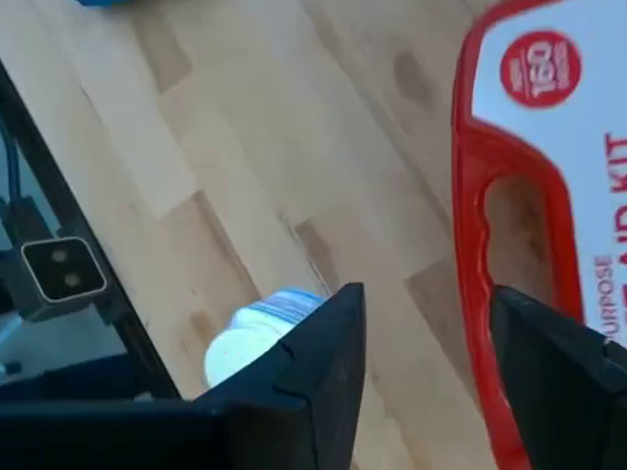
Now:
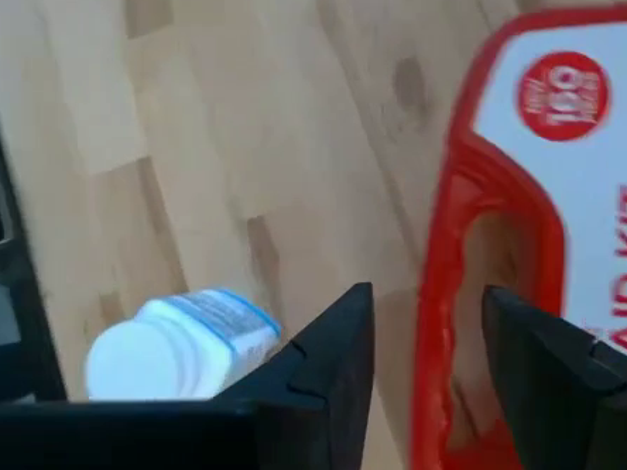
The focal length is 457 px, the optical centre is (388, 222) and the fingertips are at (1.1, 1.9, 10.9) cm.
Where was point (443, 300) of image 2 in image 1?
[478, 258]
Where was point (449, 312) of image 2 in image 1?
[484, 268]
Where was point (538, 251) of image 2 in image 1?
[547, 204]
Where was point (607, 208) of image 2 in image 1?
[598, 154]
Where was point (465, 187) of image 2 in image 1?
[475, 163]
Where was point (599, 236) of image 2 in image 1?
[595, 180]
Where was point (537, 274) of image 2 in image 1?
[549, 223]
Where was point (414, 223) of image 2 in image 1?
[440, 198]
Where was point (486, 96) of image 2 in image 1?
[477, 83]
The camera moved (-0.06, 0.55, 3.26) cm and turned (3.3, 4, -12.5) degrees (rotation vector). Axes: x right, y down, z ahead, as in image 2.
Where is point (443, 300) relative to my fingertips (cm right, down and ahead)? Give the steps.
Match in image 1: (478, 258)
Lens distortion: small
Corrected for the turn = (478, 258) rotated by (-3.3, -4, 12.5) degrees = (433, 299)
Shift in x = 433 - 443 = -10 px
Pixels from centre = 433 - 388 = 45 px
Depth = (focal length * move right - pixels from centre * move ahead) / shift = (457 * (-0.06) - 45 * 3.26) / (-10) = (-27.42 - 146.7) / (-10) = -174.12 / (-10) = 17.4 cm
Right of the camera = (x - centre x) * depth / focal length = (443 - 388) * 17.4 / 457 = 2.1 cm
Down from the camera = (y - centre y) * depth / focal length = (300 - 222) * 17.4 / 457 = 3.0 cm
Offset = (right, down, depth) - fingertips = (2.1, 3.0, 17.4) - (1.1, 1.9, 10.9) = (1.0, 1.1, 6.5) cm
Between the fingers? no
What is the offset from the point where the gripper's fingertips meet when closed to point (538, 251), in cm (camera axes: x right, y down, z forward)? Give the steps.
Match in image 1: (547, 204)
Lens distortion: small
Corrected for the turn = (547, 204) rotated by (-3.3, -4, 12.5) degrees = (510, 261)
Shift in x = 510 - 538 = -28 px
Pixels from centre = 510 - 388 = 122 px
Depth = (focal length * move right - pixels from centre * move ahead) / shift = (457 * (-0.06) - 122 * 3.26) / (-28) = (-27.42 - 397.72) / (-28) = -425.14 / (-28) = 15.2 cm
Right of the camera = (x - centre x) * depth / focal length = (538 - 388) * 15.2 / 457 = 5.0 cm
Down from the camera = (y - centre y) * depth / focal length = (251 - 222) * 15.2 / 457 = 1.0 cm
Offset = (right, down, depth) - fingertips = (5.0, 1.0, 15.2) - (1.1, 1.9, 10.9) = (3.9, -0.9, 4.3) cm
Between the fingers? no
